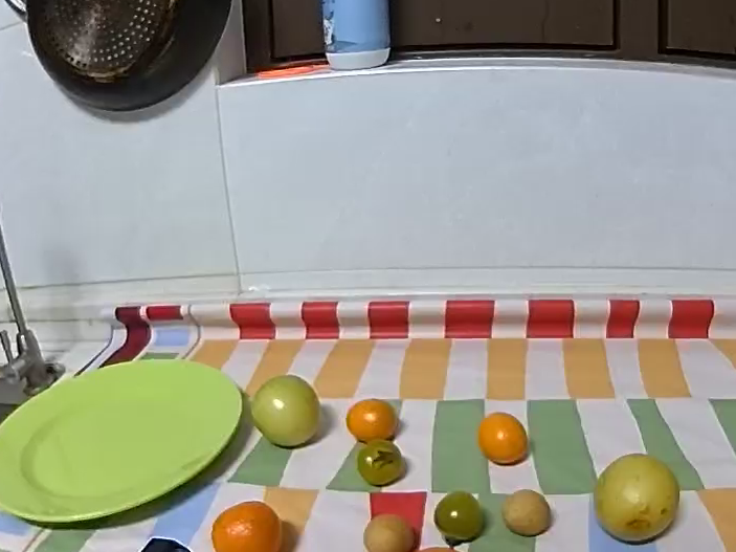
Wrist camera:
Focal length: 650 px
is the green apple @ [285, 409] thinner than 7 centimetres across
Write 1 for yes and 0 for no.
1

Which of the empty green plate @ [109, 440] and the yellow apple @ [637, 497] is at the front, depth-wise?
The yellow apple, it seems.

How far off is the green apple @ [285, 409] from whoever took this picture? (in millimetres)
It's roughly 430 millimetres from the lens.

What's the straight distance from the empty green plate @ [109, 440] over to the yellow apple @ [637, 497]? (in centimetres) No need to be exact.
39 centimetres

